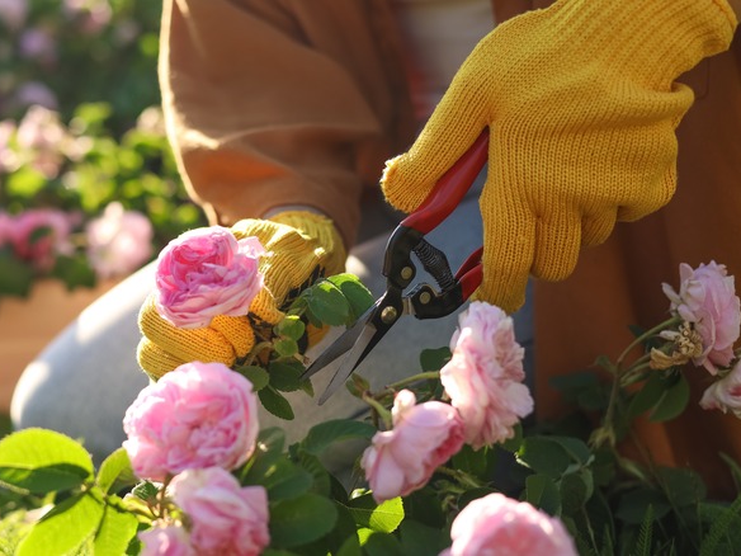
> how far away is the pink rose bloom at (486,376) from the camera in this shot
Approx. 941 millimetres
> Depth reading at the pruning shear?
Approx. 1032 millimetres
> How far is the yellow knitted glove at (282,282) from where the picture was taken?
Approx. 1063 millimetres
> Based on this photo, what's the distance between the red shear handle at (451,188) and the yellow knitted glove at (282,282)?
Approx. 113 millimetres
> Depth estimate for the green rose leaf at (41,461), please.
Approx. 940 millimetres
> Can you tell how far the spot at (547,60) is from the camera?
Approx. 1028 millimetres
